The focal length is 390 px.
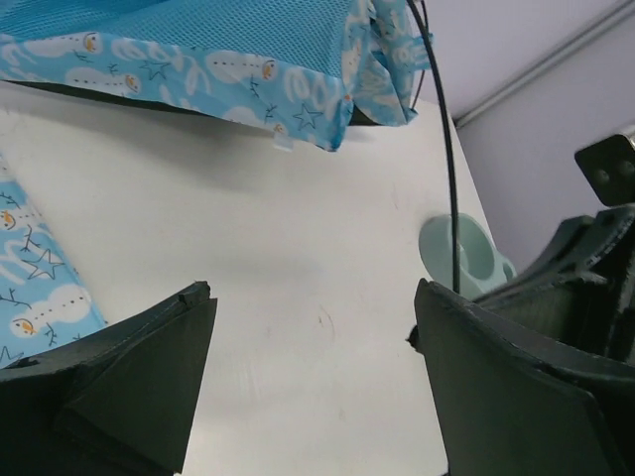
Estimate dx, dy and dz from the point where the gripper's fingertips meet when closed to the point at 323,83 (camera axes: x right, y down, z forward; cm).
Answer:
(0.9, -14.0, 14.0)

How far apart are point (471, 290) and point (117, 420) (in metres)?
0.655

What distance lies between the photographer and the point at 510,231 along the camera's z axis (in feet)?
2.868

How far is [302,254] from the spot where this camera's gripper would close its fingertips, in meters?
0.384

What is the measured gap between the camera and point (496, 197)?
901 mm

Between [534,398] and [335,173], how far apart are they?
0.578m

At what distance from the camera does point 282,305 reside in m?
0.488

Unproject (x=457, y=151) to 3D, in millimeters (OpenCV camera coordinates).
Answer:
(330, -223, 891)

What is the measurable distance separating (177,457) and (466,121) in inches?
39.77

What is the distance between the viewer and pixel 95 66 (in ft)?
1.065

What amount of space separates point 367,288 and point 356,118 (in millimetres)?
258

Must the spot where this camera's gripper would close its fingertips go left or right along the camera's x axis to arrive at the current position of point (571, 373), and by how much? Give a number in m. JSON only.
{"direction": "right", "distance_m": 0.042}

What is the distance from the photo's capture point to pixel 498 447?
8.3cm

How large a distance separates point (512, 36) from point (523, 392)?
0.854m

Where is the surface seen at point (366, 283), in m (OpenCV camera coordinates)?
(0.078, 0.052, 0.583)

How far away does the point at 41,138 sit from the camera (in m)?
0.393

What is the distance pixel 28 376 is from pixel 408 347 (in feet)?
1.877

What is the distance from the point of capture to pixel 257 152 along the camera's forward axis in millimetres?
551

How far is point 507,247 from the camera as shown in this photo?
2.878 feet

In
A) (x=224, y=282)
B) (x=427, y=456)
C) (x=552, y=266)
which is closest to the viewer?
(x=552, y=266)

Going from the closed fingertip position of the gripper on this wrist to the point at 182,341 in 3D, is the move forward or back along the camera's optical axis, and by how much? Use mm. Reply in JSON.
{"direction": "back", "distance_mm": 35}

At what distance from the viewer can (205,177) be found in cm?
48.8

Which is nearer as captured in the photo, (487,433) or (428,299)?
(487,433)

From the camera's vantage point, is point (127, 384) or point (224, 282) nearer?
point (127, 384)

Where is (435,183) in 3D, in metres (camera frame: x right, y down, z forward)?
(0.243, -0.129, 0.782)

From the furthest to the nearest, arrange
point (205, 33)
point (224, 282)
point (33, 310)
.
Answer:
point (224, 282)
point (33, 310)
point (205, 33)

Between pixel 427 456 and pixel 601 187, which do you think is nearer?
pixel 601 187
